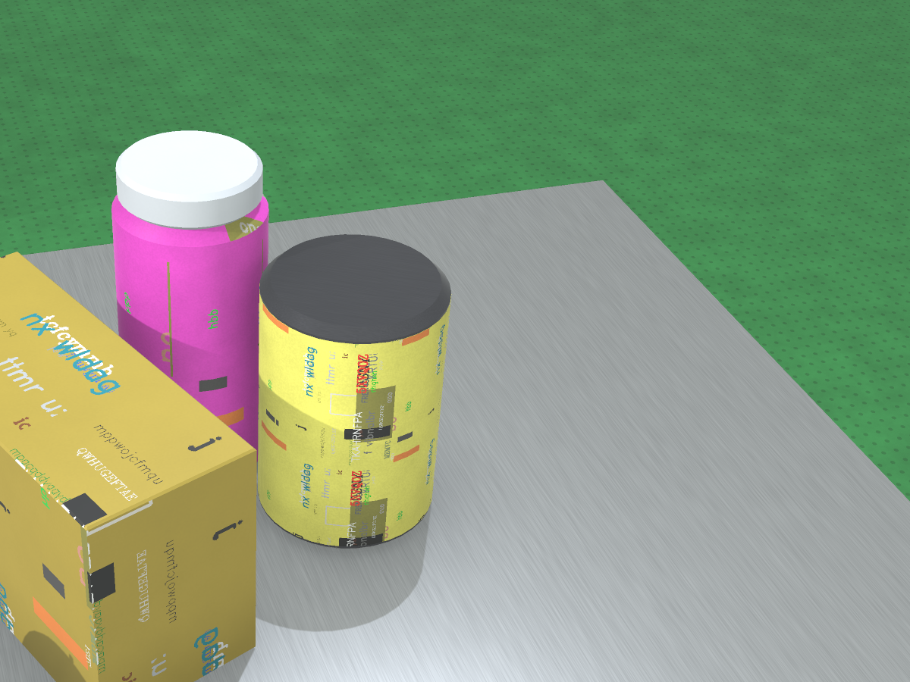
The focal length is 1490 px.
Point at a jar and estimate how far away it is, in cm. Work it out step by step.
Location: (194, 266)
Edges: (117, 295), (258, 295)
Span in pixels = 258 − 117 = 141 px
Actual span ≈ 5.5 cm
Distance = focal length × actual span ÷ span in pixels = 1490 × 5.5 ÷ 141 = 58.1 cm
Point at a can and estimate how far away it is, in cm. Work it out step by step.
Location: (349, 388)
Edges: (351, 548), (356, 234)
Span in pixels = √((356 − 351)² + (548 − 234)²) = 314 px
Actual span ≈ 12.6 cm
Distance = focal length × actual span ÷ span in pixels = 1490 × 12.6 ÷ 314 = 59.8 cm
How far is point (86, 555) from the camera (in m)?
0.473
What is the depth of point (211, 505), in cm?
50.3
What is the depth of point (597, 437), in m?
0.683
